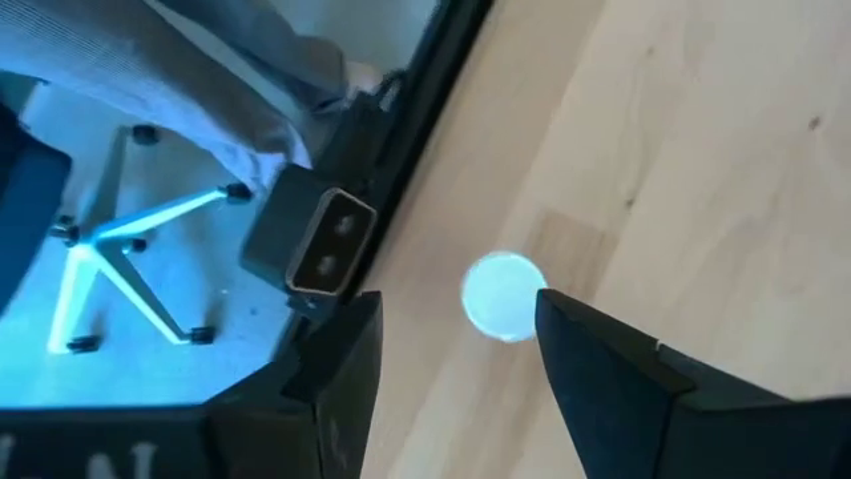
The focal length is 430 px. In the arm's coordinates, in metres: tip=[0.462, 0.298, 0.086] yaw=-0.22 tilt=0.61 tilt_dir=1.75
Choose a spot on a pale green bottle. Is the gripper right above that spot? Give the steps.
Pale green bottle: at (504, 296)
Spot straight below the gripper: (478, 314)
Gap right in the picture ≈ 0.008 m
Gap up in the picture ≈ 0.006 m
Picture right, in the arm's axes = (cos(yaw), sin(yaw)) = (cos(-0.22), sin(-0.22)) = (0.976, -0.218)
Picture up, in the arm's axes = (-sin(yaw), cos(yaw)) = (0.218, 0.976)
Move = gap right * picture right + gap up * picture up = 0.008 * (0.976, -0.218) + 0.006 * (0.218, 0.976) = (0.009, 0.004) m
Goal = tip + move = (0.462, 0.298) + (0.009, 0.004) = (0.471, 0.302) m
Distance to move = sqrt(0.009^2 + 0.004^2) = 0.010 m
Lined up (within 0.02 m)? 0.010 < 0.02, so yes
